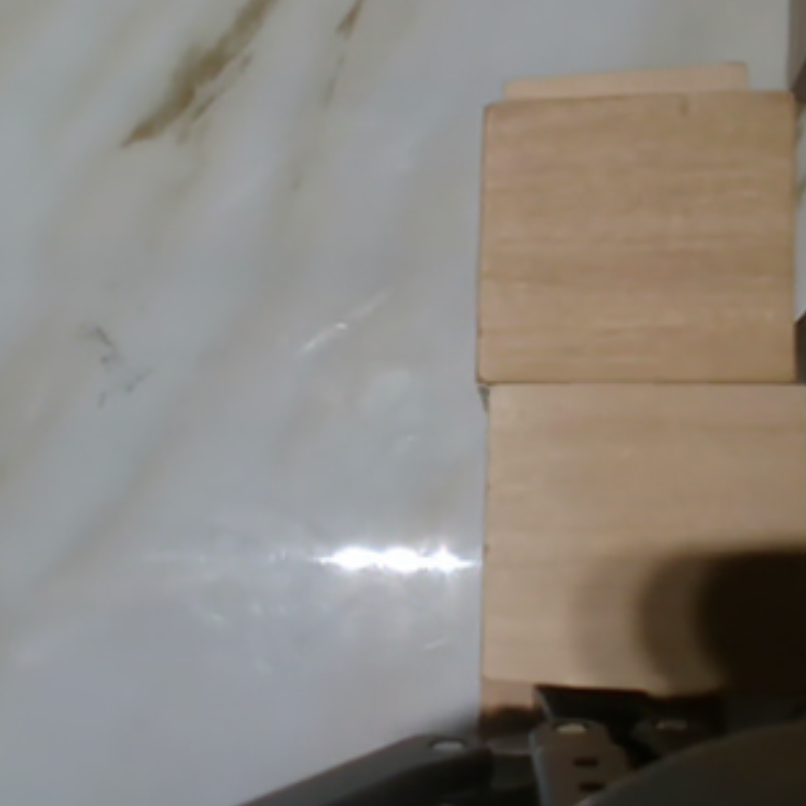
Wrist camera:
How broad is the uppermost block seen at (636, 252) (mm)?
49 mm
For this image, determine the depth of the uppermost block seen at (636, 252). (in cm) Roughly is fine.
19 cm
